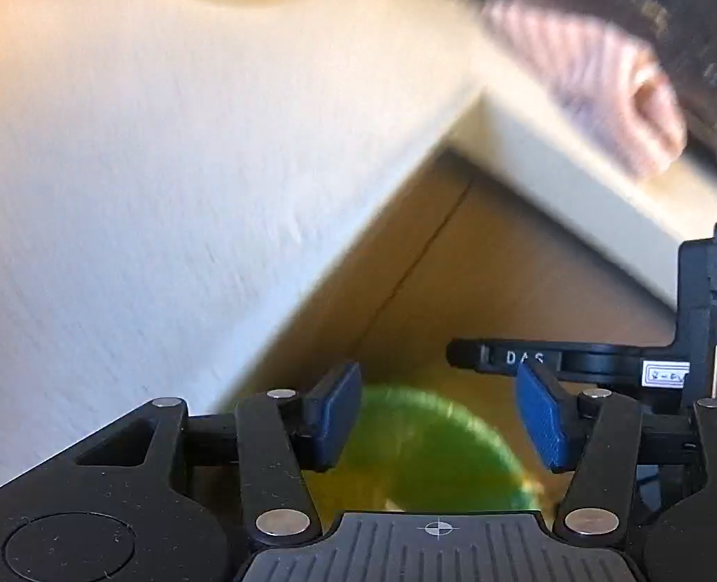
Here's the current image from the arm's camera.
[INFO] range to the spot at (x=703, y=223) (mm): 368
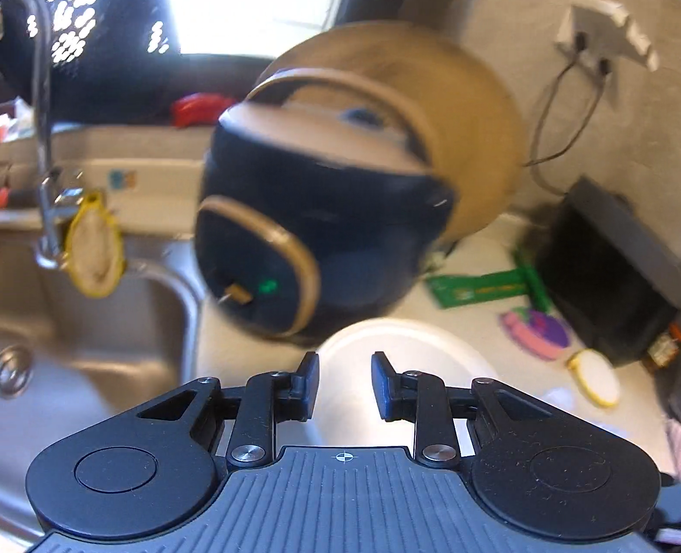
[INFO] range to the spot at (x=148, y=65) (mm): 349
